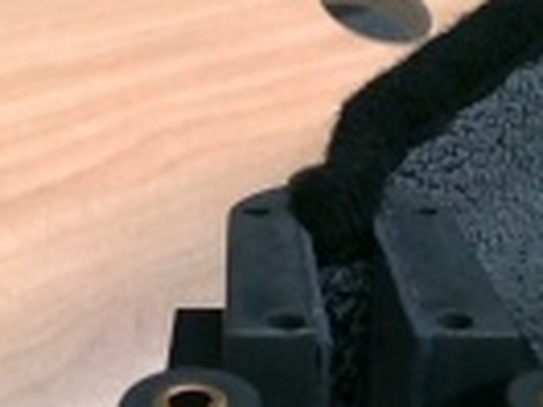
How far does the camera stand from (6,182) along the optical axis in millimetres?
256

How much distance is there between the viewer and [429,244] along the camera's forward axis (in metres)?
0.094

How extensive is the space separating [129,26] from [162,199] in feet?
0.271

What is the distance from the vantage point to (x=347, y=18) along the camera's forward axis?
0.362 metres

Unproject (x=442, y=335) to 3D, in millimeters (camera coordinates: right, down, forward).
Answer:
(15, 11, 77)

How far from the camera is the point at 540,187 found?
0.435 ft

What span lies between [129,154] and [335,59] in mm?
101

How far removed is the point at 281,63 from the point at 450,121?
8.27 inches

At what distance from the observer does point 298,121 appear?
310mm

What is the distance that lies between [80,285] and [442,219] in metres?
0.157

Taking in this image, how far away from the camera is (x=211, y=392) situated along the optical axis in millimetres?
73

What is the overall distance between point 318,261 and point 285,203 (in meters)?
0.011

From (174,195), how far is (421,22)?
0.511ft

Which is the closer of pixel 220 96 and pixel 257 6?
pixel 220 96

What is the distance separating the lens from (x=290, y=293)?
0.086m

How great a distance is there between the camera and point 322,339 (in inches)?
3.20

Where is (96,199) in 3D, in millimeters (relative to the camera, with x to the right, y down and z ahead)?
(-52, -1, 261)

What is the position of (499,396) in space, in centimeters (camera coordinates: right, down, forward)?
(2.0, 1.7, 7.8)

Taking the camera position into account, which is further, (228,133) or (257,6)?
(257,6)

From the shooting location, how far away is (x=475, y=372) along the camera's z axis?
7.8 centimetres
